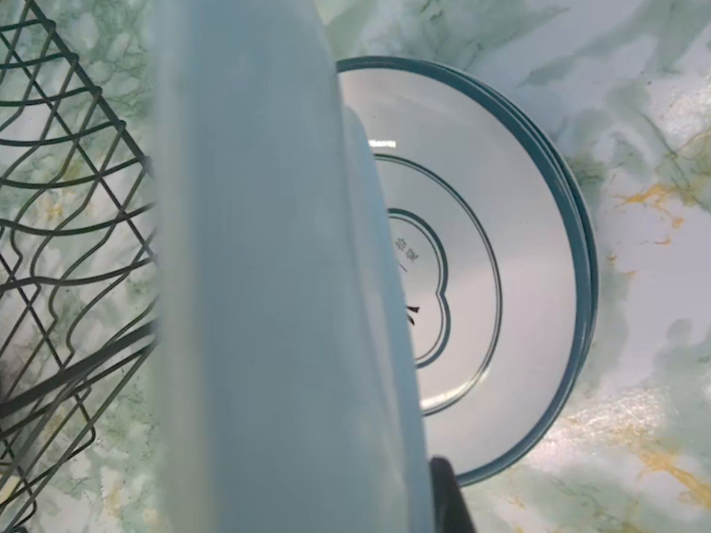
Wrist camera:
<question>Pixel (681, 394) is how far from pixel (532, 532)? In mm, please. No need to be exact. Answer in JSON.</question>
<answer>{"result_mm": 98}</answer>
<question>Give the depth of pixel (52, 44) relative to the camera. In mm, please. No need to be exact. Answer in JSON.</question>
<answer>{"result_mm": 345}</answer>
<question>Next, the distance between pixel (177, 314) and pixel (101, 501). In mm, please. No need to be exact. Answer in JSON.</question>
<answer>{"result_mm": 425}</answer>
